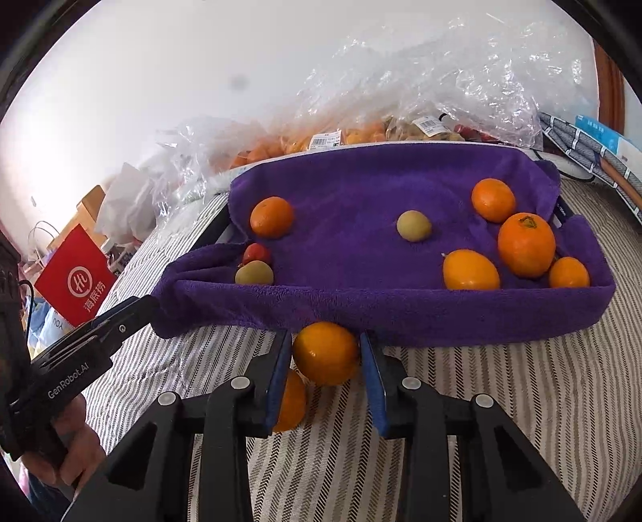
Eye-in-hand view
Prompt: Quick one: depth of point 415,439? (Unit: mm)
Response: around 53 mm

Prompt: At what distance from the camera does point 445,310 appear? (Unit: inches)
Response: around 4.2 in

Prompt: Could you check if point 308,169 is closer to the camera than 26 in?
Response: yes

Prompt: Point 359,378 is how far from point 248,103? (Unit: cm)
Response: around 48.9 cm

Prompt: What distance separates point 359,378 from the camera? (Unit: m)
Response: around 0.128 m

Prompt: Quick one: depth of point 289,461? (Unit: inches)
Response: around 4.0 in

